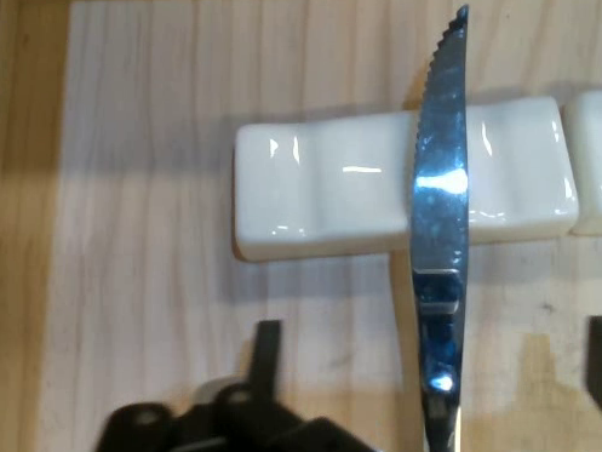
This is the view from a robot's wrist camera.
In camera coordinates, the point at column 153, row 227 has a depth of 25cm.
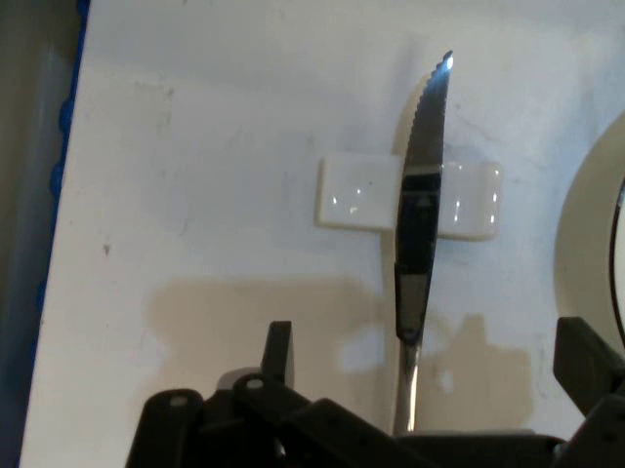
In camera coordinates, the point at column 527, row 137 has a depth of 26cm.
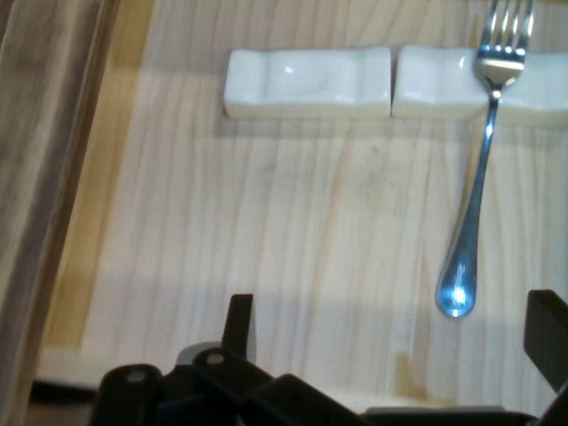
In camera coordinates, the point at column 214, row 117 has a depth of 40cm.
